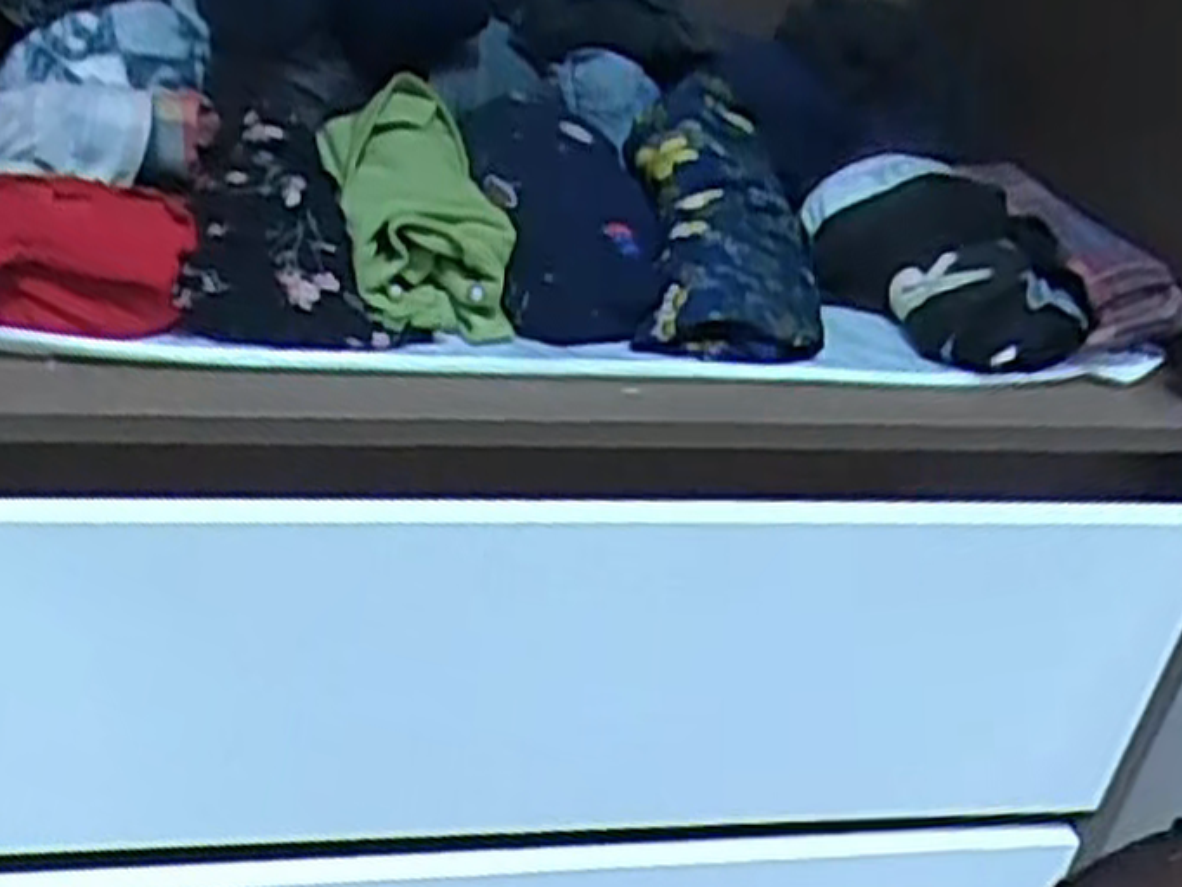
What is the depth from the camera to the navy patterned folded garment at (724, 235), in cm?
81.7
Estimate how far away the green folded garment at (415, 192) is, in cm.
79.2
